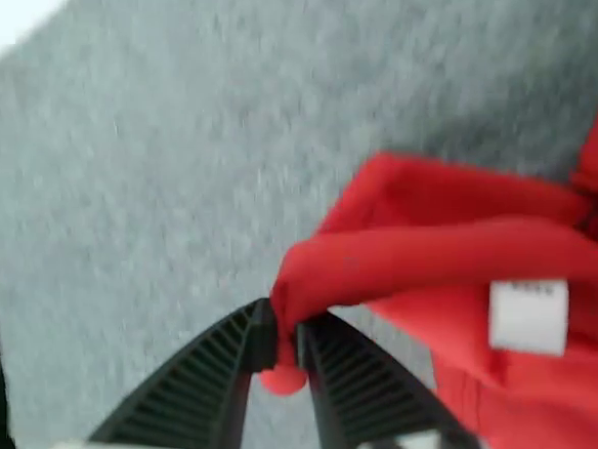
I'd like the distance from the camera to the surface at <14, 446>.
Roughly 389 millimeters.
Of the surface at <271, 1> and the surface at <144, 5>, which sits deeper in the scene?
That would be the surface at <144, 5>.
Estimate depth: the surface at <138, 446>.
It's 77 millimeters away.
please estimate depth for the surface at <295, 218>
Looks like 246 millimeters.
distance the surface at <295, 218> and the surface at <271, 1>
Looks like 122 millimeters.
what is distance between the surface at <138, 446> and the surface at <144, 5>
Close to 311 millimeters.
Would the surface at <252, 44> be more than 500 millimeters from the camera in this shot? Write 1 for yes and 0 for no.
0
